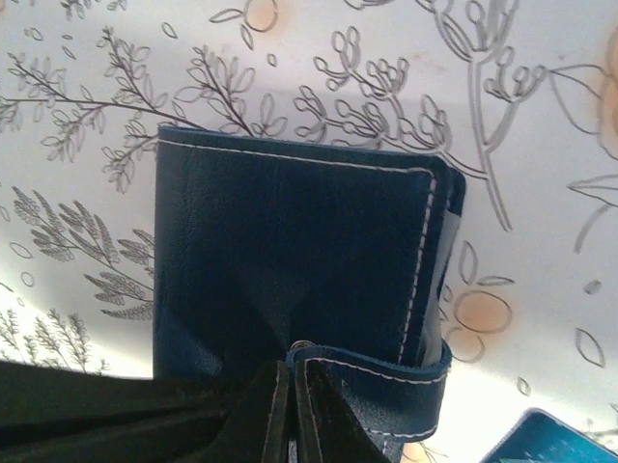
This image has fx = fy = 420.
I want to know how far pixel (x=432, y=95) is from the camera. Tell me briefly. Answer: 0.097 metres, roughly.
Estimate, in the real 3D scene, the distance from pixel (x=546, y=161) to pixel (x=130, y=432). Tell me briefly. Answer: 0.102 metres or so.
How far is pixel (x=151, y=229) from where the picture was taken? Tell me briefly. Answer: About 0.129 metres from the camera.
